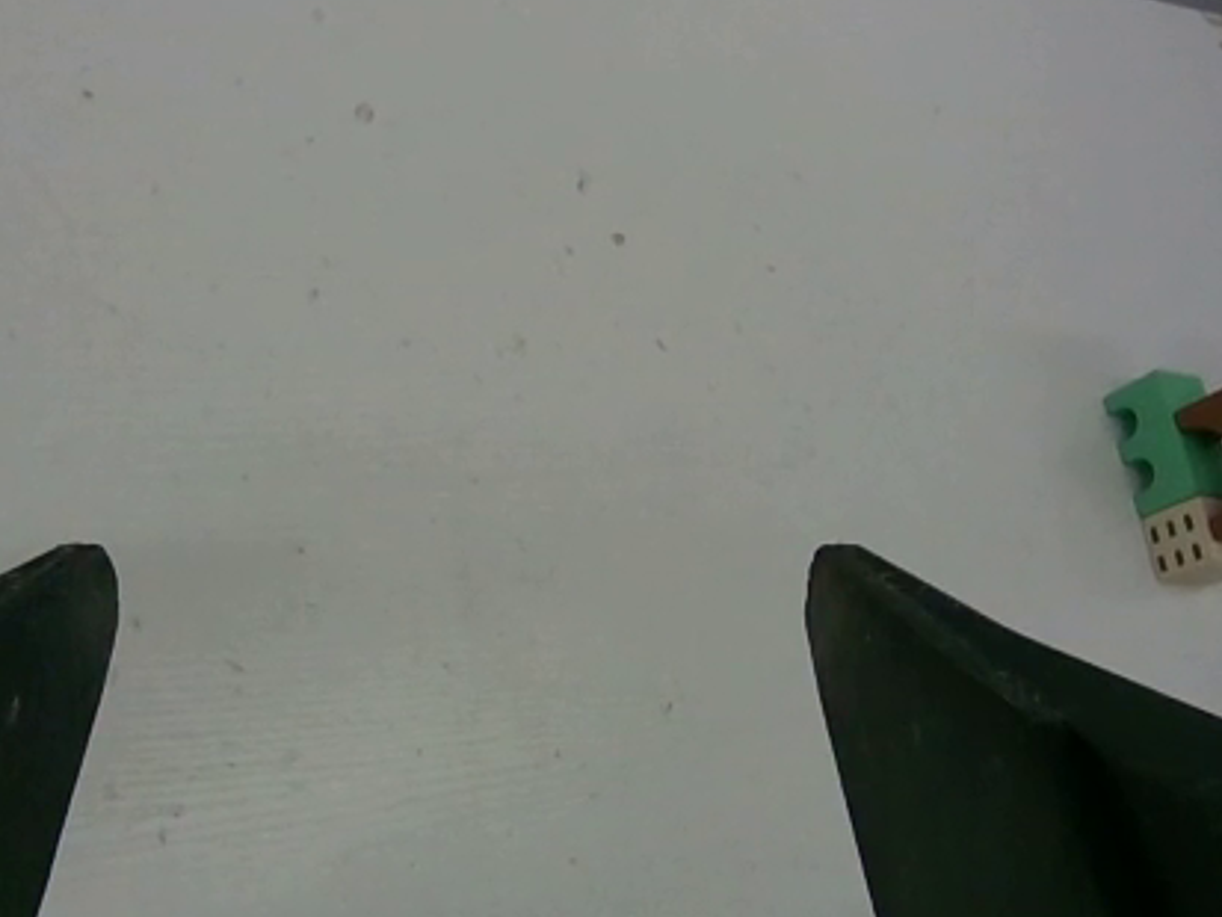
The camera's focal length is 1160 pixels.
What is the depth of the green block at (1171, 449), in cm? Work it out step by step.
Real size: about 5.9 cm
Endpoints: (1147, 373), (1186, 497)
Size in the image = sqrt((1186 - 1147)^2 + (497 - 373)^2) = 130 px
Depth = focal length * real size / size in the image = 1160 * 5.9 / 130 = 52.6 cm
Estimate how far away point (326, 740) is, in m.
0.335
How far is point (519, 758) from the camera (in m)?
0.355
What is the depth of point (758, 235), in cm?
49.1
